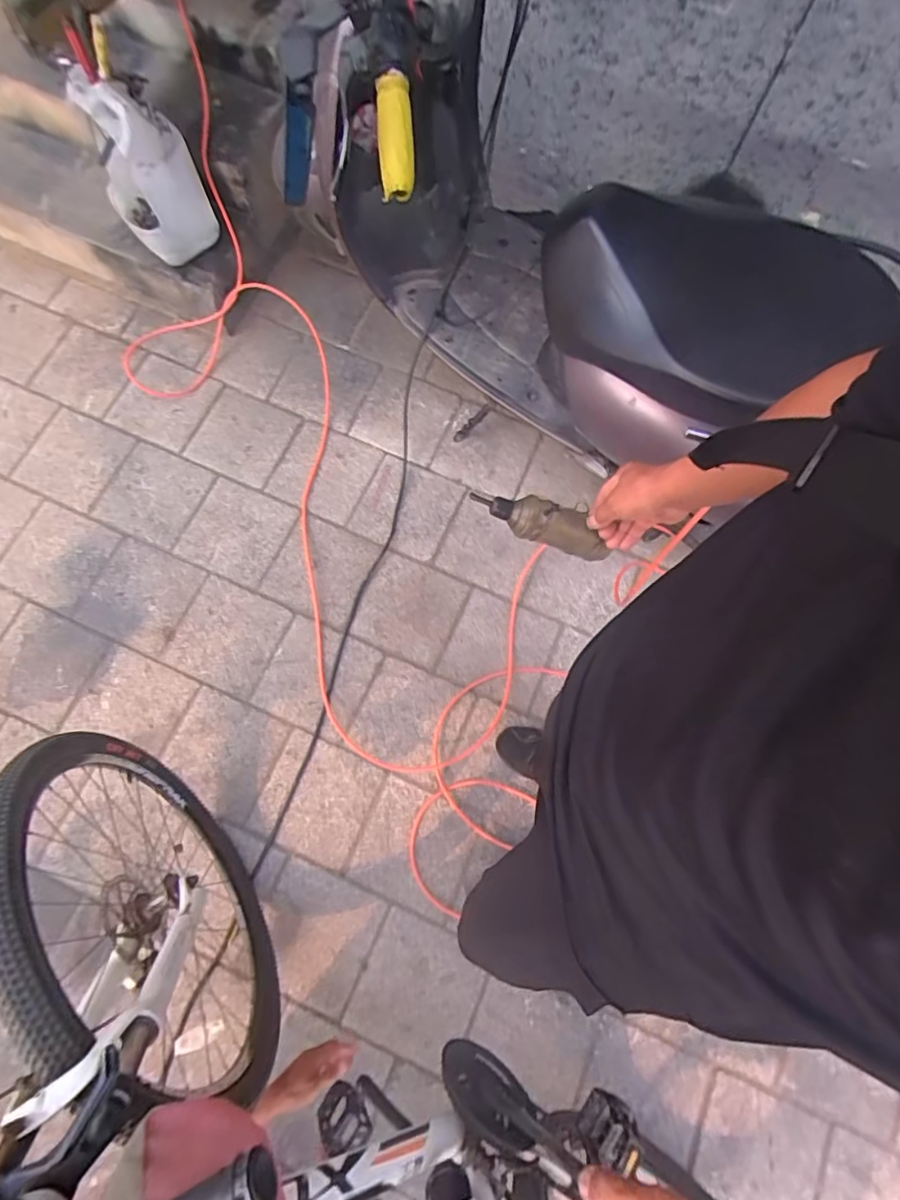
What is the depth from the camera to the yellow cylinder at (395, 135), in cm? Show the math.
Edge pixels: (393, 69), (398, 202)
Physical size parallel to the image plane ≈ 16.1 cm
Size in pixels = sqrt((398 - 393)^2 + (202 - 69)^2) = 133 px
Focal length ≈ 550 px
Distance = focal length * physical size / size in pixels = 550 * 16.1 / 133 = 66.6 cm
